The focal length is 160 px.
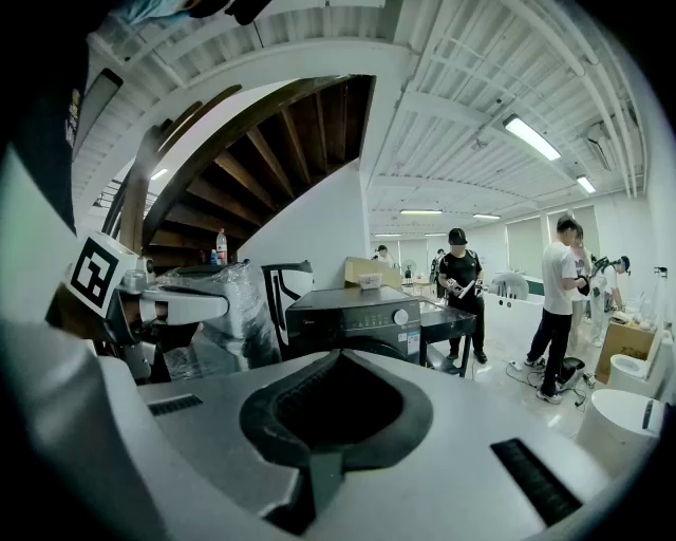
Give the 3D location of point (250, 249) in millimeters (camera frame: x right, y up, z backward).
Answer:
(-1223, 306, -1983)

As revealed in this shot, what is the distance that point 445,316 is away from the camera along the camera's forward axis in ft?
3.84

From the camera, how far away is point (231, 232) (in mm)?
1614

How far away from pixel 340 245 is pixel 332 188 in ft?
2.65

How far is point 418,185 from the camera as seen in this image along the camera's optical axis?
9.413 ft

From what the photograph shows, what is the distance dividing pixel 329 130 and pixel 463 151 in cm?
218.5

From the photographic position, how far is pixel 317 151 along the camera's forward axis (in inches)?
59.50

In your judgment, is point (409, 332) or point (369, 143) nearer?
point (409, 332)

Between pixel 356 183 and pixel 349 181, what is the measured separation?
0.359 ft

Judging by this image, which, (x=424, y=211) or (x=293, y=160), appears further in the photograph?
(x=424, y=211)

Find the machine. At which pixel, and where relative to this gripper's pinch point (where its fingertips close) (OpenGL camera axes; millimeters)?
(359, 314), offset (83, -119, -531)

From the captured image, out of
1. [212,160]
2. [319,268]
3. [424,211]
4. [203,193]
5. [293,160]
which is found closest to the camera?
[212,160]

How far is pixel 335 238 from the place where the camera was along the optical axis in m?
2.06

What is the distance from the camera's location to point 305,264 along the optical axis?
67.42 inches

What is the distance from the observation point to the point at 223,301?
6.20 inches

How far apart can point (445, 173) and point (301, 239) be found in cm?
312.4

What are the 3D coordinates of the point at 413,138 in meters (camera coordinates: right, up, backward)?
(1.009, 1.862, -1.724)

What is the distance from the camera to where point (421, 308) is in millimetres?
1542
